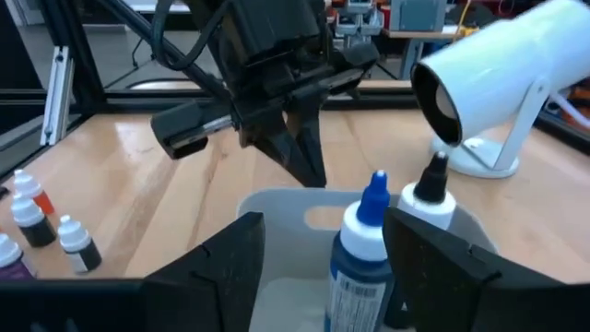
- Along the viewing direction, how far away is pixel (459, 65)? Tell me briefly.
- Roughly 30.1 centimetres from the viewpoint.
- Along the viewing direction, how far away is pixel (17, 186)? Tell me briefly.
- Roughly 26.4 centimetres from the viewpoint.
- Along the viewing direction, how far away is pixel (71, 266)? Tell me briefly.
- Roughly 23.4 centimetres from the viewpoint.
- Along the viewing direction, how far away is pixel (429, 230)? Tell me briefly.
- Roughly 8.5 centimetres from the viewpoint.
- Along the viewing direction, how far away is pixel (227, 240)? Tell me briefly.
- Roughly 7.7 centimetres from the viewpoint.
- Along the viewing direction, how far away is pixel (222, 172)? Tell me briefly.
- Roughly 35.3 centimetres from the viewpoint.
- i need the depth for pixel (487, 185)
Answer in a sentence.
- Its depth is about 33.6 centimetres.
